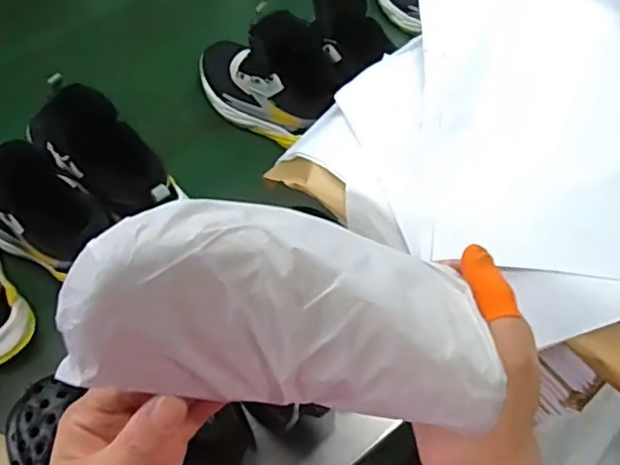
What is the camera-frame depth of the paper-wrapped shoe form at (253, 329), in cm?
27.2
